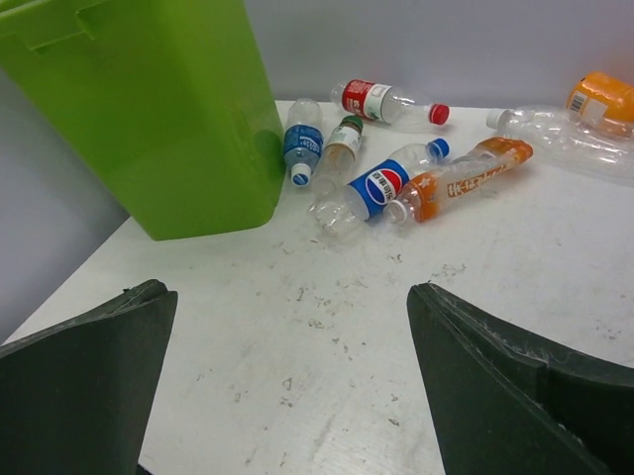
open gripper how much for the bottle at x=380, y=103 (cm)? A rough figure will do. Roughly 6 centimeters.
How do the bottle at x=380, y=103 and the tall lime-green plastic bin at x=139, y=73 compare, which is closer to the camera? That's the tall lime-green plastic bin.
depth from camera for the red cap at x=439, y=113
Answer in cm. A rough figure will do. 68 centimeters.
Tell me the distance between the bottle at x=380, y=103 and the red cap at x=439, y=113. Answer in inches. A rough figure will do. Somewhere around 4 inches.
